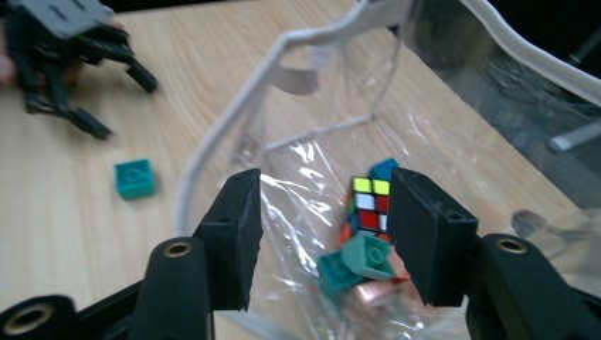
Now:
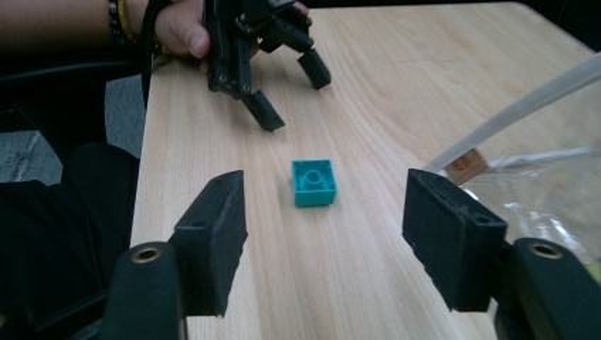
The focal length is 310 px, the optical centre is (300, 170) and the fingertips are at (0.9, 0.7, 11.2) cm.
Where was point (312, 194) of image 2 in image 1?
[132, 189]
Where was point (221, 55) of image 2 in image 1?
[29, 83]
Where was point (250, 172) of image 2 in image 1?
[85, 178]
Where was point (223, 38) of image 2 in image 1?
[28, 67]
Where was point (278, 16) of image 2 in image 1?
[88, 36]
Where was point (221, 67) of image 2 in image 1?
[31, 93]
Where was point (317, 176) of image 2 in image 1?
[137, 174]
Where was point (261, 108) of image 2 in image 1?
[85, 122]
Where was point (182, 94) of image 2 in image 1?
[12, 114]
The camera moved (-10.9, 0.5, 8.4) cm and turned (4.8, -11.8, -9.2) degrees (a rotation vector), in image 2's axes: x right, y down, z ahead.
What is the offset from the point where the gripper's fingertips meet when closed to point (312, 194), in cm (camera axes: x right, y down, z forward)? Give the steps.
Match in image 1: (132, 189)
Lens distortion: small
Corrected for the turn = (132, 189) rotated by (-4.8, 11.8, 9.2) degrees = (204, 192)
Disparity in x = 204 - 312 = -108 px
Pixels from centre = 204 - 300 = -96 px
Depth = (focal length · move right - pixels from centre · move ahead) / disparity = (310 · (-10.9) - (-96) · 8.4) / (-108) = (-3379 - (-806.4)) / (-108) = -2572.6 / (-108) = 23.8 cm
Right of the camera = (x - centre x) · depth / focal length = (312 - 300) · 23.8 / 310 = 0.9 cm
Down from the camera = (y - centre y) · depth / focal length = (194 - 170) · 23.8 / 310 = 1.8 cm
From the fingertips = (right, down, depth) - fingertips = (0.9, 1.8, 23.8) - (0.9, 0.7, 11.2) = (0.0, 1.1, 12.6) cm
Between the fingers? no
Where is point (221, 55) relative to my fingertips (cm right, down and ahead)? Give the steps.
Match in image 1: (29, 83)
Lens distortion: small
Corrected for the turn = (29, 83) rotated by (-4.8, 11.8, 9.2) degrees = (142, 89)
Disparity in x = 142 - 221 = -79 px
Pixels from centre = 142 - 300 = -158 px
Depth = (focal length · move right - pixels from centre · move ahead) / disparity = (310 · (-10.9) - (-158) · 8.4) / (-79) = (-3379 - (-1327.2)) / (-79) = -2051.8 / (-79) = 26.0 cm
Right of the camera = (x - centre x) · depth / focal length = (221 - 300) · 26.0 / 310 = -6.6 cm
Down from the camera = (y - centre y) · depth / focal length = (55 - 170) · 26.0 / 310 = -9.6 cm
From the fingertips = (right, down, depth) - fingertips = (-6.6, -9.6, 26.0) - (0.9, 0.7, 11.2) = (-7.5, -10.3, 14.8) cm
Between the fingers? no
